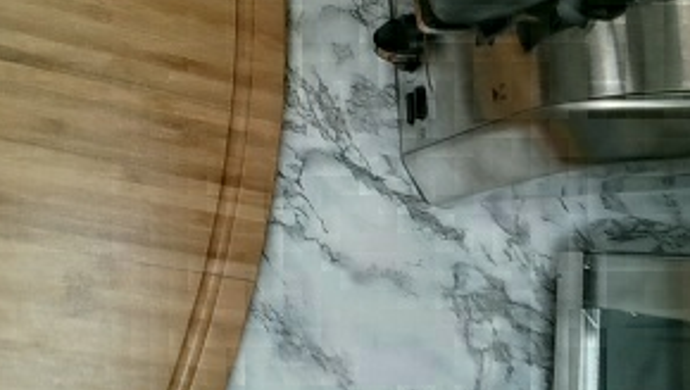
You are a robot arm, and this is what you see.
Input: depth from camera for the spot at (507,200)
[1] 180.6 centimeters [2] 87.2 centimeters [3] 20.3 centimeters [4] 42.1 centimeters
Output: 4
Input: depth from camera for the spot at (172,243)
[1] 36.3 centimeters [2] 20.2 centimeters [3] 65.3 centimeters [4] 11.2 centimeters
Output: 1
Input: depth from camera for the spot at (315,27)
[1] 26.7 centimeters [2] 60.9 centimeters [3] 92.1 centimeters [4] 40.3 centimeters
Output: 4
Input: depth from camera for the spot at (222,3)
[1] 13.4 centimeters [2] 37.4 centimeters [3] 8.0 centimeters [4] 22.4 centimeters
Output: 2
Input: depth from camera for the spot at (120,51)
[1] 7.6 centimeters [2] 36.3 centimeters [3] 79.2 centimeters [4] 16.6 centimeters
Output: 2
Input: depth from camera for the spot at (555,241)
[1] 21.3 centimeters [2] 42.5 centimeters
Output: 2
